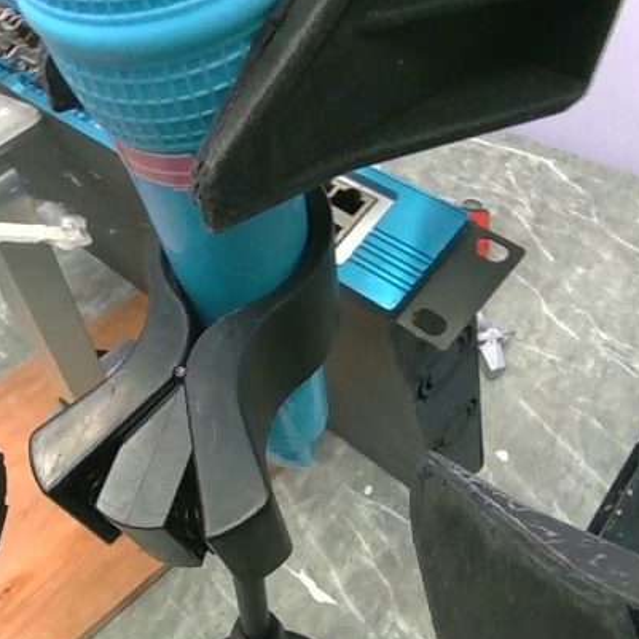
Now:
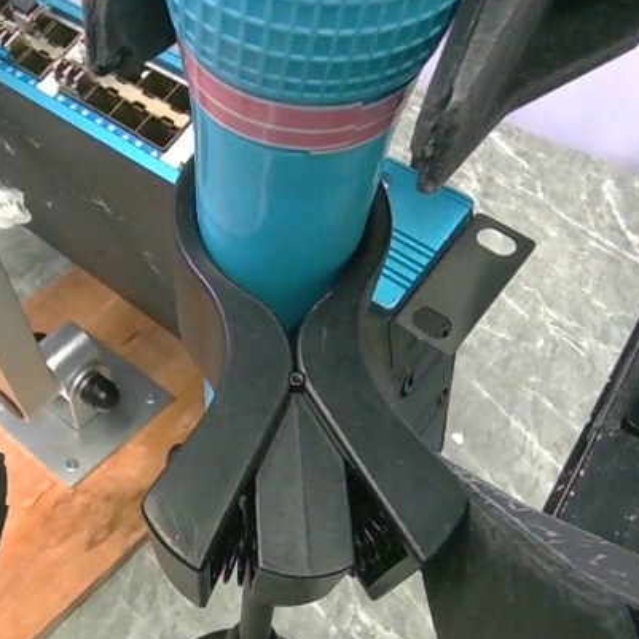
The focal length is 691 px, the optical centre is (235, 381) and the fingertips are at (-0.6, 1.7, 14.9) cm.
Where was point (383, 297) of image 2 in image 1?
[384, 299]
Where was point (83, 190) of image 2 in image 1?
[137, 216]
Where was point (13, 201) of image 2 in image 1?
[76, 226]
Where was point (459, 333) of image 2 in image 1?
[454, 331]
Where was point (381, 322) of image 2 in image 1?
[386, 323]
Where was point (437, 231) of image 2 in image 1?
[435, 242]
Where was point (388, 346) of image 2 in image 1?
[395, 346]
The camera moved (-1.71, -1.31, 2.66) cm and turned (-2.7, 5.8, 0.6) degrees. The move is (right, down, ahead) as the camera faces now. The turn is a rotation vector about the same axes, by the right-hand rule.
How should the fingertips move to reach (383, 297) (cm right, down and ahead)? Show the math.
Match in image 1: (384, 299)
Lens distortion: small
Without the rotation = (384, 299) rotated by (2.7, -5.8, -0.6) degrees = (312, 266)
Parallax in x = 312 − 383 = -71 px
Pixels from centre = 312 − 235 = 77 px
Depth = (focal length × move right − pixels from centre × move ahead) / parallax = (691 × (-1.71) − 77 × 2.66) / (-71) = (-1181.61 − 204.82) / (-71) = -1386.43 / (-71) = 19.5 cm
Right of the camera = (x − centre x) × depth / focal length = (383 − 235) × 19.5 / 691 = 4.2 cm
Down from the camera = (y − centre y) × depth / focal length = (297 − 381) × 19.5 / 691 = -2.4 cm
From the fingertips = (right, down, depth) − fingertips = (4.2, -2.4, 19.5) − (-0.6, 1.7, 14.9) = (4.8, -4.1, 4.6) cm
Between the fingers? no
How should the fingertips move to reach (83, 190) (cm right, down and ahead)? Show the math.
Match in image 1: (137, 216)
Lens distortion: small
Without the rotation = (137, 216) rotated by (2.7, -5.8, -0.6) degrees = (61, 179)
Parallax in x = 61 − 83 = -22 px
Pixels from centre = 61 − 235 = -174 px
Depth = (focal length × move right − pixels from centre × move ahead) / parallax = (691 × (-1.71) − (-174) × 2.66) / (-22) = (-1181.61 − (-462.84)) / (-22) = -718.77 / (-22) = 32.7 cm
Right of the camera = (x − centre x) × depth / focal length = (83 − 235) × 32.7 / 691 = -7.2 cm
Down from the camera = (y − centre y) × depth / focal length = (190 − 381) × 32.7 / 691 = -9.0 cm
From the fingertips = (right, down, depth) − fingertips = (-7.2, -9.0, 32.7) − (-0.6, 1.7, 14.9) = (-6.6, -10.7, 17.8) cm
Between the fingers? no
